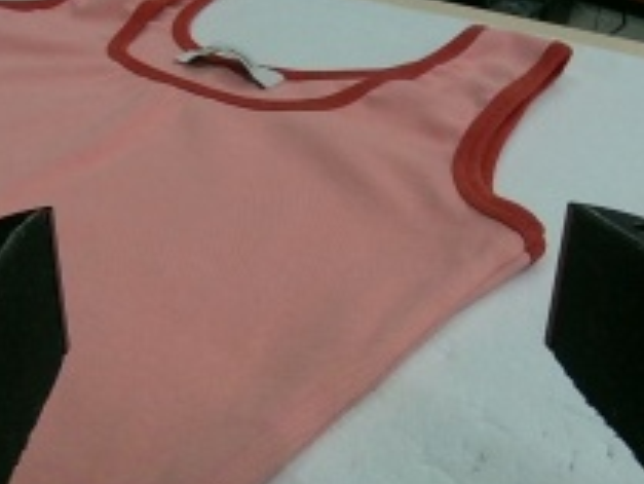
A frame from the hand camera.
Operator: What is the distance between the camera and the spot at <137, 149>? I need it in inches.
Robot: I'd estimate 10.0 in.
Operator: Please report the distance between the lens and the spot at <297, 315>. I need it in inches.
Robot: Depth: 7.2 in.
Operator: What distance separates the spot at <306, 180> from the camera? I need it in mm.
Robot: It's 242 mm away.
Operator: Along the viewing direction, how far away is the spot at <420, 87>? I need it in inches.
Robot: I'd estimate 12.0 in.
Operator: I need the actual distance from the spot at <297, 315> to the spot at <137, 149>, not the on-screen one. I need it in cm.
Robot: 11.2 cm
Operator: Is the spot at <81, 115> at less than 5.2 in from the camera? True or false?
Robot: false
